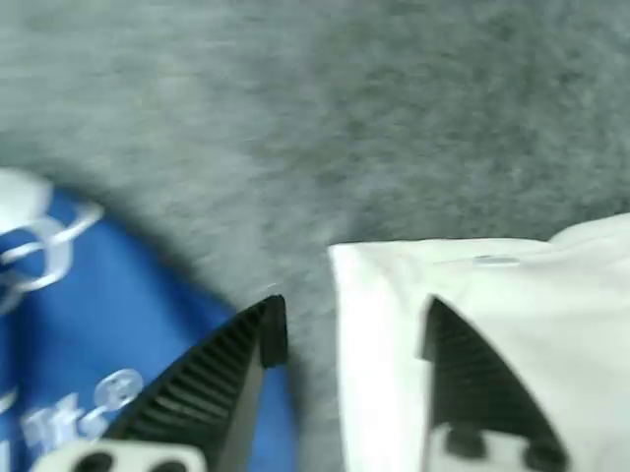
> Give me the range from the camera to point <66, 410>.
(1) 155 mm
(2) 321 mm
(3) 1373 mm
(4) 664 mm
(1)
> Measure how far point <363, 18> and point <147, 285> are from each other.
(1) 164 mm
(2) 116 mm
(2)
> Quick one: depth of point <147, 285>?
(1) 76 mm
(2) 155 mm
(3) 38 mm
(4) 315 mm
(2)
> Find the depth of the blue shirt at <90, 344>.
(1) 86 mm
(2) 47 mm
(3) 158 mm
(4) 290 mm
(3)
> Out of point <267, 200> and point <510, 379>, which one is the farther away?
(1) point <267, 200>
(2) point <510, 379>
(1)
